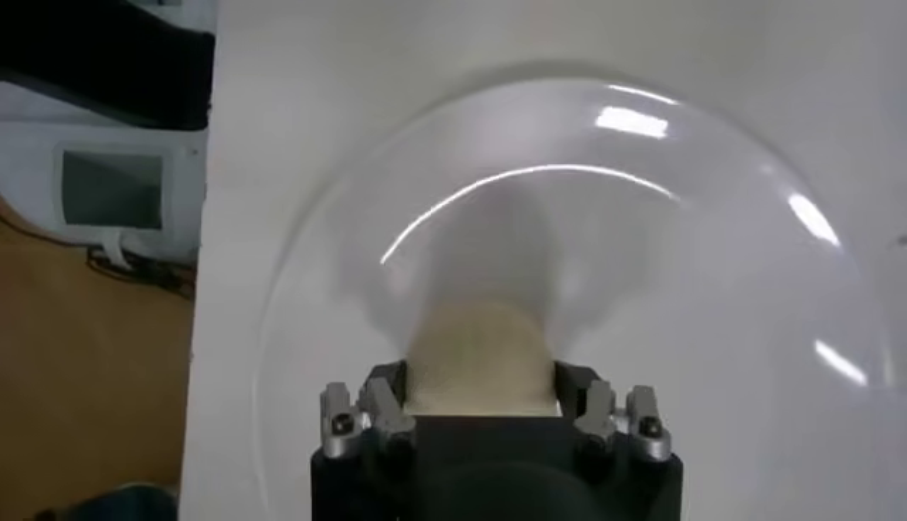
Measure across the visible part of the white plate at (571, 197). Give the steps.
Actual size ≈ 30.9 cm
Edges: (271, 298), (869, 300)
Size in pixels = √((869 - 271)² + (300 - 298)²) = 598 px
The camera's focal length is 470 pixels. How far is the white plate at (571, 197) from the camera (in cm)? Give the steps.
Distance = focal length · actual size / size in pixels = 470 · 30.9 / 598 = 24.3 cm
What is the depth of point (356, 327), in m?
0.252
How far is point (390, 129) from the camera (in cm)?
26.7
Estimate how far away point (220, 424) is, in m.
0.255
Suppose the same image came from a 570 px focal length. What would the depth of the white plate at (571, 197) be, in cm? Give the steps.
Distance = focal length · actual size / size in pixels = 570 · 30.9 / 598 = 29.5 cm
